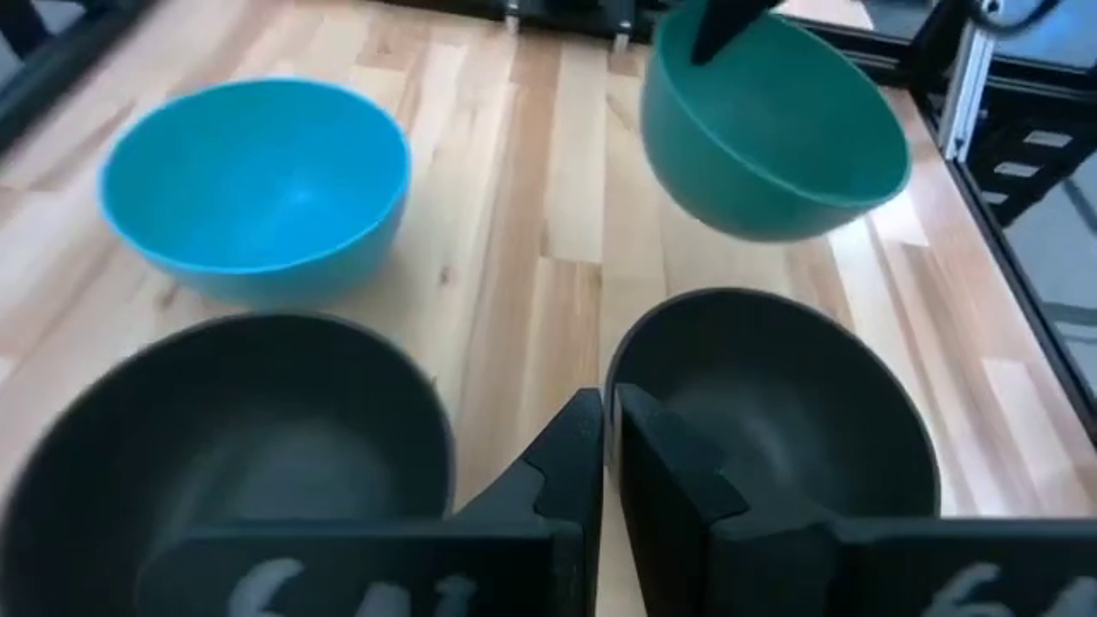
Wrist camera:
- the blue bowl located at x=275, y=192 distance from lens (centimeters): 34.9
